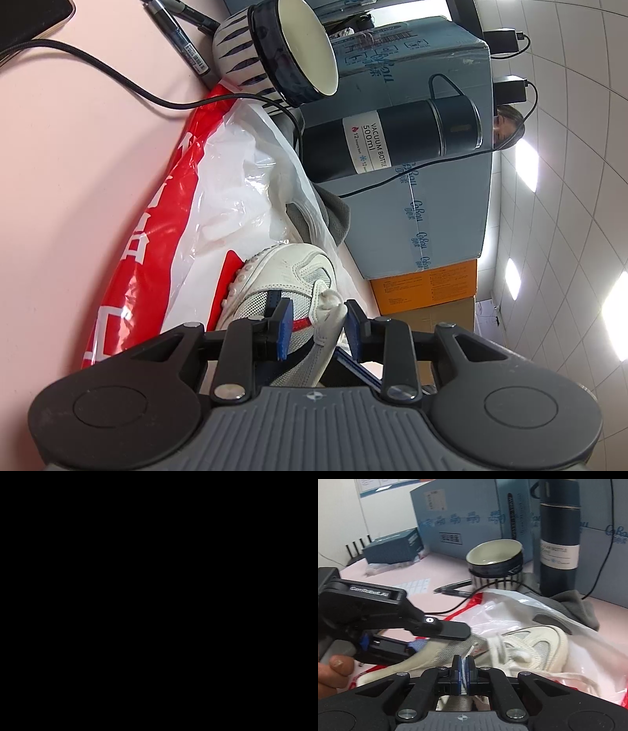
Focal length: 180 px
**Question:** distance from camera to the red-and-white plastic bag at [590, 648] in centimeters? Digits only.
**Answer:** 20.2

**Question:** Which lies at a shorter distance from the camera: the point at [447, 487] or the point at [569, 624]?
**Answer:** point at [569, 624]

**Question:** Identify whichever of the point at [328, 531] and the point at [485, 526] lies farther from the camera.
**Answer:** point at [328, 531]

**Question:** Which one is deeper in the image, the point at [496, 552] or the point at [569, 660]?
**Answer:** point at [496, 552]

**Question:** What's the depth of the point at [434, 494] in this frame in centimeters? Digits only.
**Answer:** 52.3

